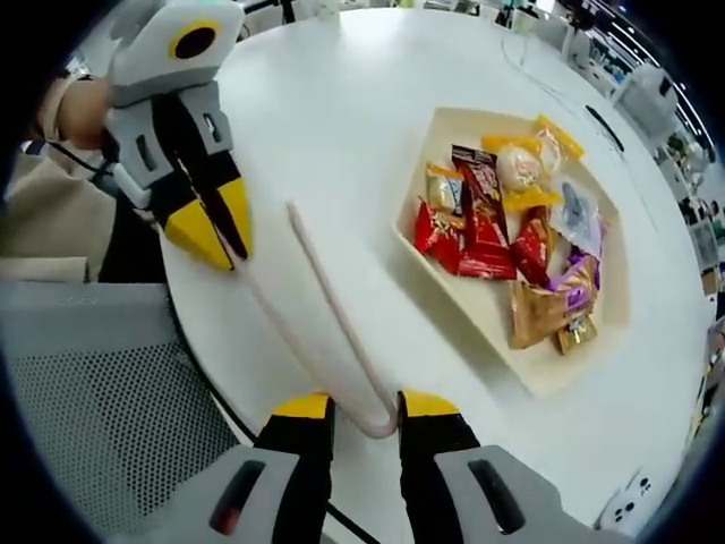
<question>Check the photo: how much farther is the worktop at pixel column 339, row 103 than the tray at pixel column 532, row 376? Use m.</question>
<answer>~0.075 m</answer>
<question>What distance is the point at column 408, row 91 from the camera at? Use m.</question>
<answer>~0.190 m</answer>
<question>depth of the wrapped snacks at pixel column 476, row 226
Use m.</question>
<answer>~0.125 m</answer>
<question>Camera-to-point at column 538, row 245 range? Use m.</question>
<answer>~0.123 m</answer>
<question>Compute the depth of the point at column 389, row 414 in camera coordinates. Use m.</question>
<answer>~0.121 m</answer>
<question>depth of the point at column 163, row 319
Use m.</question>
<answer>~0.136 m</answer>
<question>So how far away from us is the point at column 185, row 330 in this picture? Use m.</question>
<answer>~0.133 m</answer>
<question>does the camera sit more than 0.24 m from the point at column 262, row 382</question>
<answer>no</answer>
